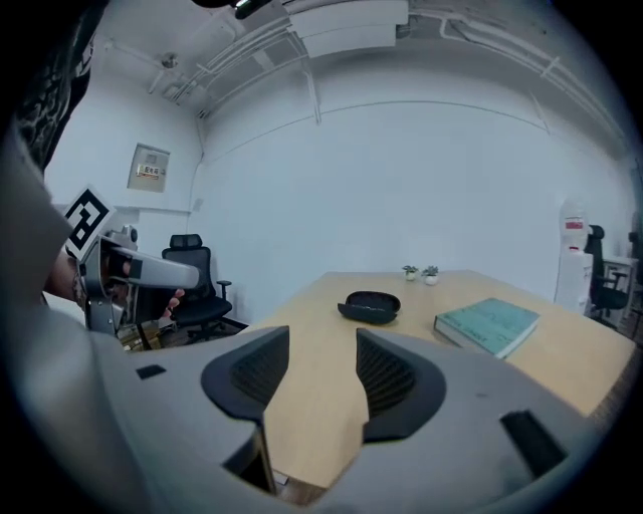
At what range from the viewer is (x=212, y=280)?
5.545ft

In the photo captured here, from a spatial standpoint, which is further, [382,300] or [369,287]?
[369,287]

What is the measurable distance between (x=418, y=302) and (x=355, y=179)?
93.5cm

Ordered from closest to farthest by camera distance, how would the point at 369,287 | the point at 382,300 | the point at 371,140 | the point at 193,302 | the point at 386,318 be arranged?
the point at 386,318, the point at 382,300, the point at 369,287, the point at 371,140, the point at 193,302

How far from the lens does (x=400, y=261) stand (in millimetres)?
983

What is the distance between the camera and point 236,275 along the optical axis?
1.51 metres

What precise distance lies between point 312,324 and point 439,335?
0.32 metres

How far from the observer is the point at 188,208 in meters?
1.58

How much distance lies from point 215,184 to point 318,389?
85.12 inches

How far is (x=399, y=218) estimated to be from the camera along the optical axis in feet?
3.18

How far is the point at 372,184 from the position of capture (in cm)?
101.2

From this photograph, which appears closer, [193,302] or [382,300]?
[382,300]

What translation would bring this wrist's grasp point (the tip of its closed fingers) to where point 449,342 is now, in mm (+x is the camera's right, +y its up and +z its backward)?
(284, -143, -130)

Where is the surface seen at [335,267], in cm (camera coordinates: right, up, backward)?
(10.7, -11.9, -113.6)

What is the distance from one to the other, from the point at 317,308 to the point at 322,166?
109.0cm

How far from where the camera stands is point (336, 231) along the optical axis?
112.0 centimetres

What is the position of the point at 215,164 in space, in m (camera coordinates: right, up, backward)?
(-1.365, 1.138, -1.553)

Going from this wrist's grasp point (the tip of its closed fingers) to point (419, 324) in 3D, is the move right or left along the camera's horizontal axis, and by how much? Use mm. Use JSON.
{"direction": "right", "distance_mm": 265}

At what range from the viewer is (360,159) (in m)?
1.02

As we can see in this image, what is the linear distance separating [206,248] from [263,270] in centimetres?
81.6

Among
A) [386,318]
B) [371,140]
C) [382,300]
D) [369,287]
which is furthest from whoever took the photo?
[371,140]

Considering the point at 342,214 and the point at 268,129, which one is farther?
the point at 268,129

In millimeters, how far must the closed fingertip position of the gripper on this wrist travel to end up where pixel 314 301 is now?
465

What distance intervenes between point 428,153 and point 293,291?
1.55 metres

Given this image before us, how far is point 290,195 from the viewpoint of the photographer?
1.23 metres

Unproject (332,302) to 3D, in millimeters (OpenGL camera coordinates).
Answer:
(41, -188, -539)

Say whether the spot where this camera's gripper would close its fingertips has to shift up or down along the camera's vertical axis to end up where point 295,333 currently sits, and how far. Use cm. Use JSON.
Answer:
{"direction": "down", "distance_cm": 15.2}
